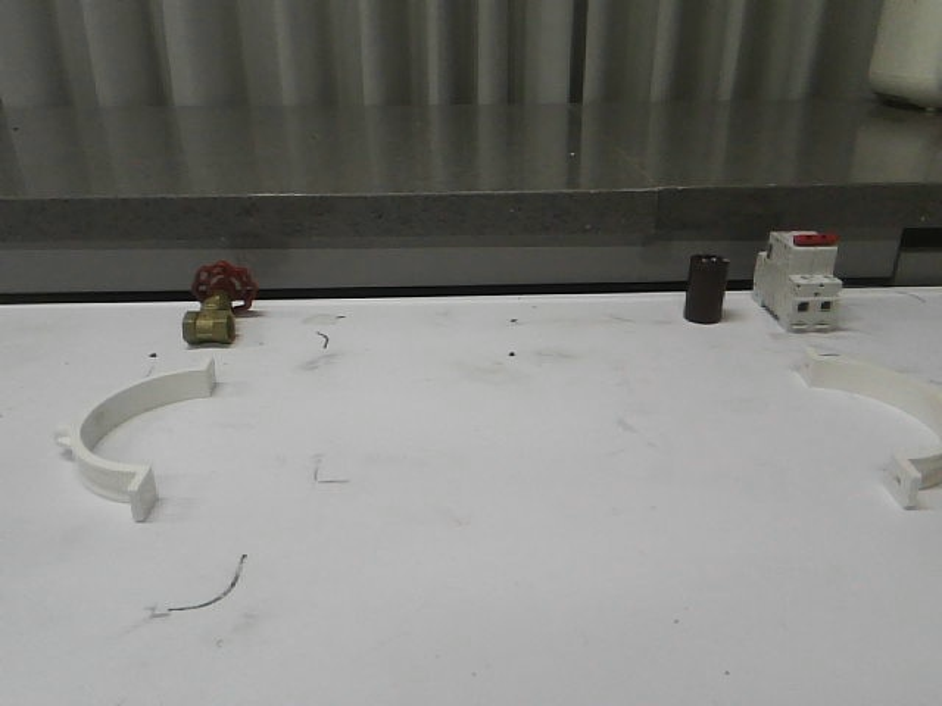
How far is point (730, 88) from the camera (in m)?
1.227
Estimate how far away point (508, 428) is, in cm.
45.4
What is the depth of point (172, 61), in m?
1.243
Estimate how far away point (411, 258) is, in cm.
65.6
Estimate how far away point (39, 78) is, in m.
1.213
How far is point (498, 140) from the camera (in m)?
1.238
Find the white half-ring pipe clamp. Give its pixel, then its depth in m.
(103, 474), 0.387 m
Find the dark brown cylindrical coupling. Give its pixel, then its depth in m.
(705, 274), 0.576 m
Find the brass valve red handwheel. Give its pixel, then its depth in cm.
(222, 287), 60.0 cm
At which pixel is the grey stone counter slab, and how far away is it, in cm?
(71, 172), 128.4 cm
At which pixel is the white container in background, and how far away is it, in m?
(905, 65), 1.017 m
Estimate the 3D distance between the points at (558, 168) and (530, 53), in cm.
19.6
